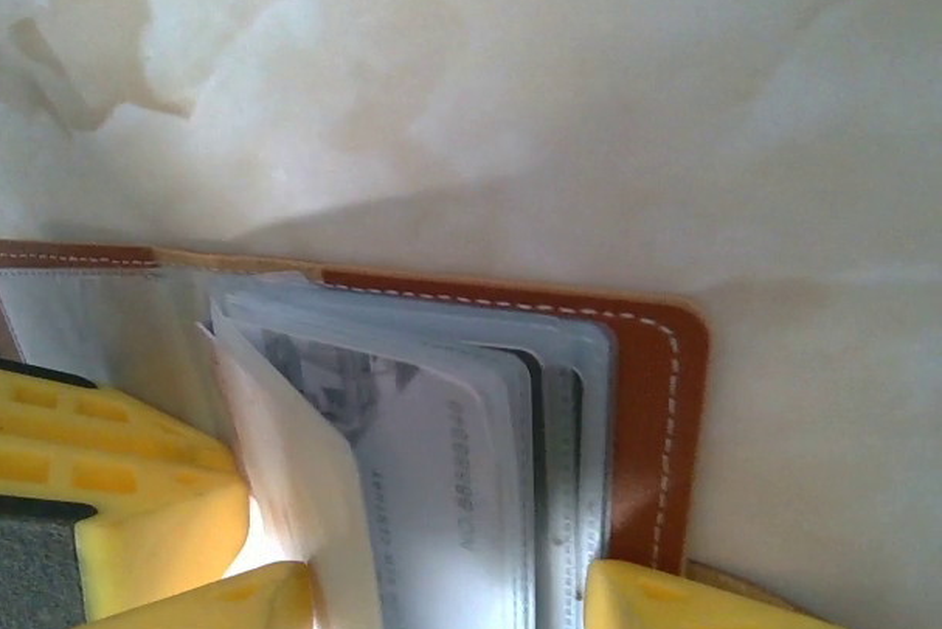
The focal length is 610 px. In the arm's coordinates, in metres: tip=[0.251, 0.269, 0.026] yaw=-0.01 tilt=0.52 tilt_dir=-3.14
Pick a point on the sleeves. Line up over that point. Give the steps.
Sleeves: pixel (461, 446)
Where the gripper would land: (457, 579)
Offset right in the picture ≈ 0.000 m
Offset up in the picture ≈ 0.025 m
Picture right, in the arm's axes = (cos(yaw), sin(yaw)) = (cos(-0.01), sin(-0.01)) = (1.000, -0.010)
Picture up, in the arm's axes = (-sin(yaw), cos(yaw)) = (0.010, 1.000)
Move = offset right × picture right + offset up × picture up = 0.000 × (1.000, -0.010) + 0.025 × (0.010, 1.000) = (0.000, 0.025) m
Target = tip + move = (0.251, 0.269) + (0.000, 0.025) = (0.251, 0.294) m
Distance to move = √(0.000² + 0.025²) = 0.025 m
Lined up before moving (within 0.02 m)? 0.025 ≥ 0.02, so no
